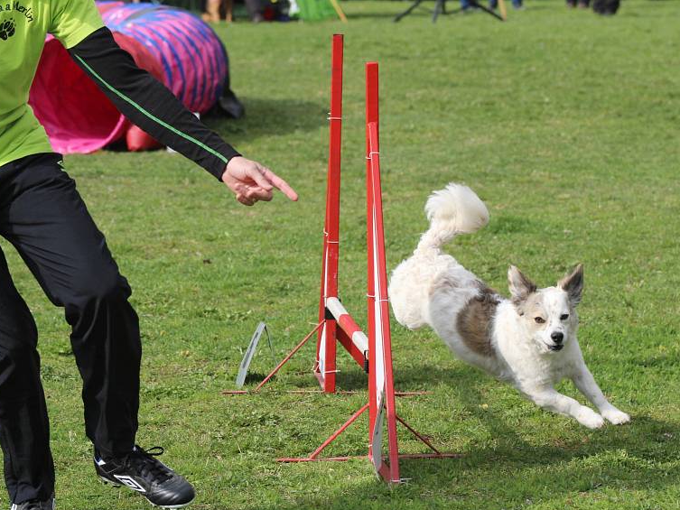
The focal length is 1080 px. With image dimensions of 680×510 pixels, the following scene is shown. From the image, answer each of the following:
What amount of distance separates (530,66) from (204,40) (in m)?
5.38

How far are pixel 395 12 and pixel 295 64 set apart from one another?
23.7 ft

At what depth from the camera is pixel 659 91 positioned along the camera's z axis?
47.0 ft

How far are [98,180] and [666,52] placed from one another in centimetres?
968

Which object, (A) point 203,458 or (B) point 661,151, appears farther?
(B) point 661,151

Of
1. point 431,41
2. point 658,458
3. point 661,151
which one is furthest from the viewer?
point 431,41

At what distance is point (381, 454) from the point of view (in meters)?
4.25

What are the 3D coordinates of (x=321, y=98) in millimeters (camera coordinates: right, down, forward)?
(-246, -2125, 14718)

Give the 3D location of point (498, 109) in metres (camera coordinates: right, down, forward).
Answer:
(2.01, -1.85, 13.81)

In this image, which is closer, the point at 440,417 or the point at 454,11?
the point at 440,417

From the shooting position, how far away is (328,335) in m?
5.57

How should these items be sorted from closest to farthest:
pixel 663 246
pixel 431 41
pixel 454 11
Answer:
1. pixel 663 246
2. pixel 431 41
3. pixel 454 11

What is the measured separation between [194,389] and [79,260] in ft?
7.66

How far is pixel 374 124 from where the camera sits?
179 inches

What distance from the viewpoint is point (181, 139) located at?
358 cm

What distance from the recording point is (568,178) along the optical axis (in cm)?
1056

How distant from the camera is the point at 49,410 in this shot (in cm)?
536

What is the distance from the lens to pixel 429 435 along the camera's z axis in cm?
498

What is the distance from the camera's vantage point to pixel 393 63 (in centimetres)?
1649

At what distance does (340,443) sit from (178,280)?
3.15 m

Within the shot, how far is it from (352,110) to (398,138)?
1727 millimetres

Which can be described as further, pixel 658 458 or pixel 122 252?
pixel 122 252

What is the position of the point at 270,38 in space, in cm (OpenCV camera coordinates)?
(-121, -379, 1890)
